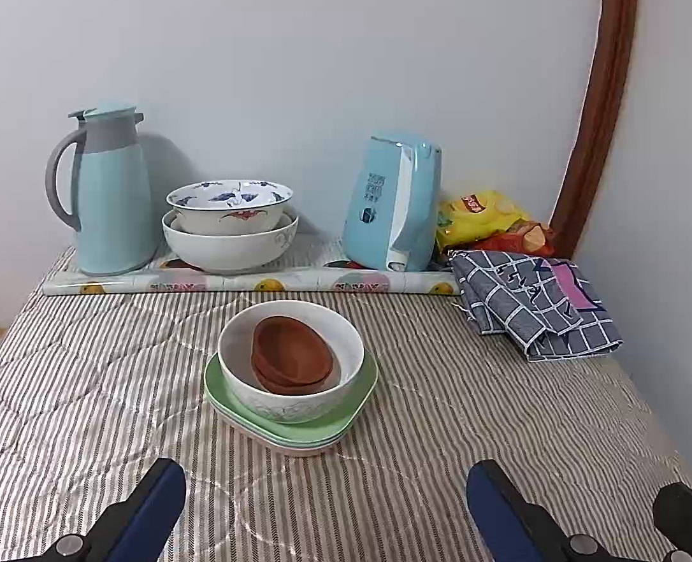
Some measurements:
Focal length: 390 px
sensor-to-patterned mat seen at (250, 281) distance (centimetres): 49.5
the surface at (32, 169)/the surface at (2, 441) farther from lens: surface at (32, 169)
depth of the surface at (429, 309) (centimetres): 53.5
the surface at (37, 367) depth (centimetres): 33.0
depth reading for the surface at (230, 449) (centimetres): 29.9
